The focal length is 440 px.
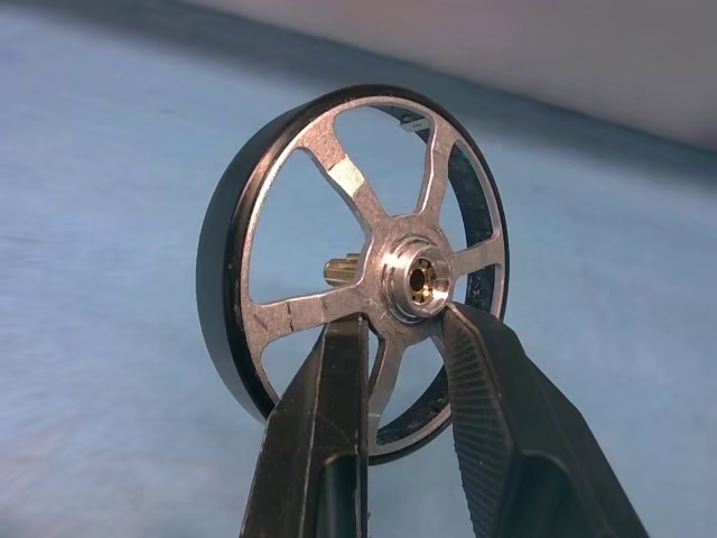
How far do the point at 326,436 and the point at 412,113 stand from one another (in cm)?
7.6

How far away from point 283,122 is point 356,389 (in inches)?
2.04

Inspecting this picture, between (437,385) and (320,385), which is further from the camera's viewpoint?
(437,385)

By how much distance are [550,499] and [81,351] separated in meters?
0.187

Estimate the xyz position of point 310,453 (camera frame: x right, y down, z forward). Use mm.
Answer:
(-6, 25, 61)

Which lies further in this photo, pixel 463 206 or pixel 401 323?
pixel 463 206

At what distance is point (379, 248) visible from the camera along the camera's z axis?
97 mm

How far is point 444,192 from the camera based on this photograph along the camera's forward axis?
107 millimetres

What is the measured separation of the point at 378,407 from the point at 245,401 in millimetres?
31

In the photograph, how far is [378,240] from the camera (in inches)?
3.81

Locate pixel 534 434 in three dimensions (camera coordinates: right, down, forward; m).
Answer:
(0.026, 0.024, 0.063)

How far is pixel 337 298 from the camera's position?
92 mm

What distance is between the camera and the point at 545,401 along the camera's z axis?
0.068 m

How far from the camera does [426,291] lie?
0.327 feet

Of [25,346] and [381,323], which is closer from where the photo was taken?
[381,323]

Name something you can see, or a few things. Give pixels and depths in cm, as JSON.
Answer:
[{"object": "spoked rotor", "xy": [324, 157], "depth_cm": 9.0}]

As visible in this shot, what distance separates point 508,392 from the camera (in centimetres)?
6.8

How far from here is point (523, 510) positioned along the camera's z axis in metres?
0.062
